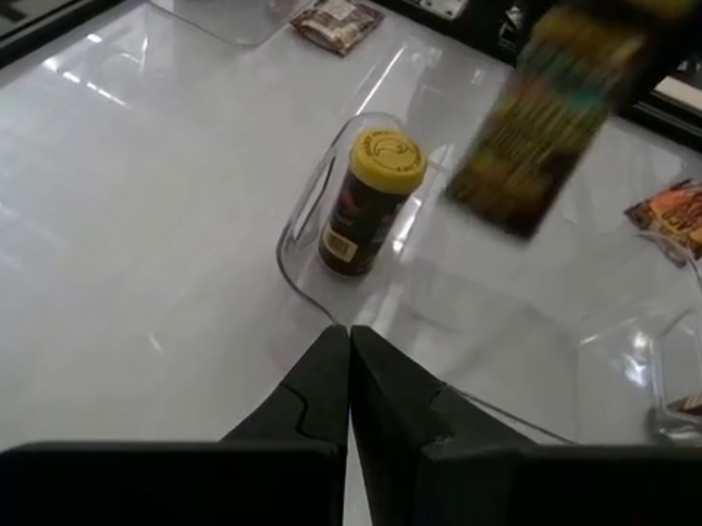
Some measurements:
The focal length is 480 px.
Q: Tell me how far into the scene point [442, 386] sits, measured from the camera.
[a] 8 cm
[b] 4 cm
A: [a]
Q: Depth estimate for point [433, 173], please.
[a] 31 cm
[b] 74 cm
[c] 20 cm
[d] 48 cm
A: [d]
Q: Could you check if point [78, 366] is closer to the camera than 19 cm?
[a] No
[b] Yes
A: [a]
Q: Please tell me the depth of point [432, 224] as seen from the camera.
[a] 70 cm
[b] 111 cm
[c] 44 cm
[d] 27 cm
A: [c]
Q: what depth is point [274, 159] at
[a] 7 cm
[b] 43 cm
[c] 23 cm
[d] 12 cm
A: [b]
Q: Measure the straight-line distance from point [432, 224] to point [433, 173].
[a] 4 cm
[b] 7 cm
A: [b]
